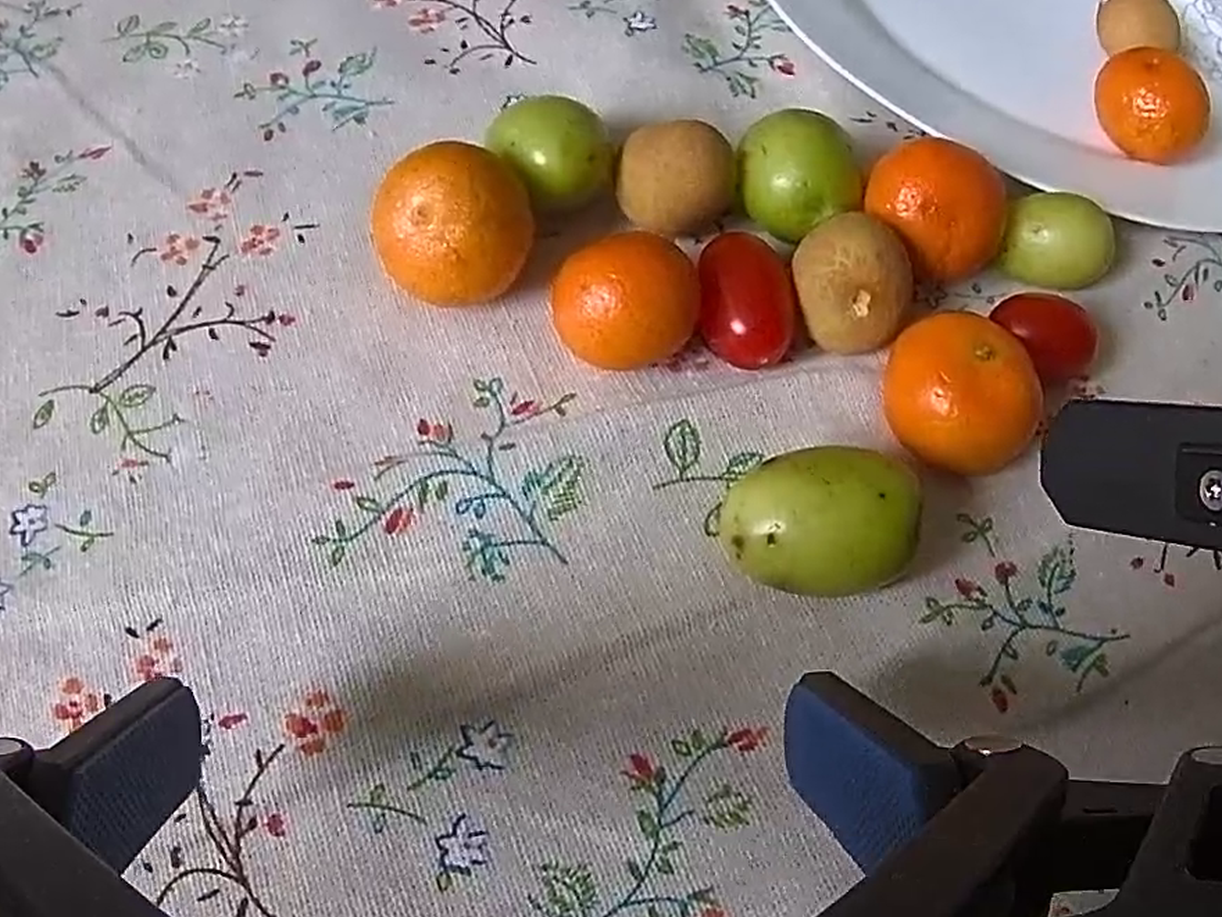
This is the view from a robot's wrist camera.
To put the floral cloth at pixel [103, 411] at the image centre by sliding the object itself, should it move right or left?
right

If the camera had to face away from the green fruit at pixel [821, 518], which way would it rotate, right or left?
left

If you stuck a marker halfway between the orange at pixel [450, 217] and the green fruit at pixel [821, 518], which side of the marker would the green fruit at pixel [821, 518] be on, right or left?
right

Is the strip of image to the left of the floral cloth at pixel [103, 411] wider than the strip to its right?
no

